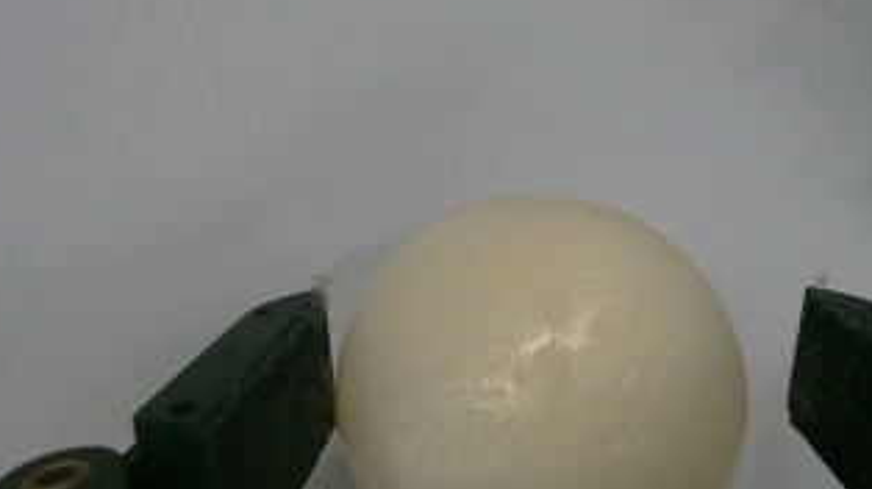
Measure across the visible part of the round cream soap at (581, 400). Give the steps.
Physical size: about 6.2 cm
Edges: (337, 400), (745, 400)
Size in pixels = 745 - 337 = 408 px
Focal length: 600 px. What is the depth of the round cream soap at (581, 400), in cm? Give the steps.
Depth = focal length * physical size / size in pixels = 600 * 6.2 / 408 = 9.1 cm
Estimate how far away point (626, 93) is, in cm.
16.5
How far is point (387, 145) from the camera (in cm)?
15.0
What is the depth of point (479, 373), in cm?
8.9
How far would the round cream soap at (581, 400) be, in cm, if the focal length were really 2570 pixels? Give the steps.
Depth = focal length * physical size / size in pixels = 2570 * 6.2 / 408 = 39.1 cm
